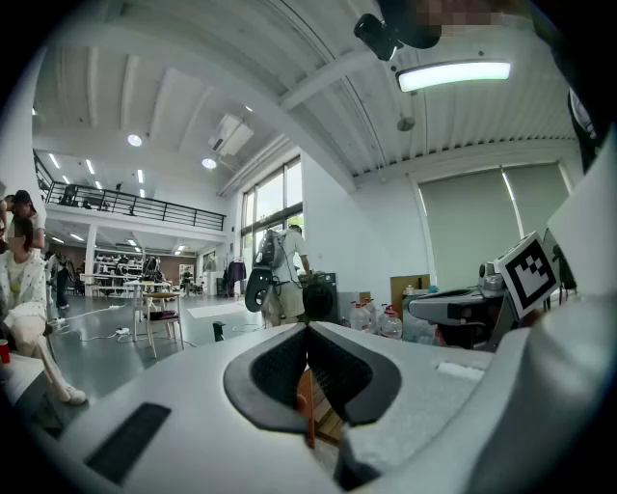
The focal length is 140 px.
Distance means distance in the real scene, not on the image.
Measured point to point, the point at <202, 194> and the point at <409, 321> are 6.89 metres apart.
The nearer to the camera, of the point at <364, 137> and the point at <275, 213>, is the point at <364, 137>.
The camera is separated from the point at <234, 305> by 3.46 metres.
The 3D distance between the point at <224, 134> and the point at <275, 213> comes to 2.71 metres.
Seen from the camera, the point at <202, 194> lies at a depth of 4.70 metres.
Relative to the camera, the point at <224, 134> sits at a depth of 3.05 metres.
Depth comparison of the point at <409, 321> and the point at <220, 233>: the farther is the point at <220, 233>.
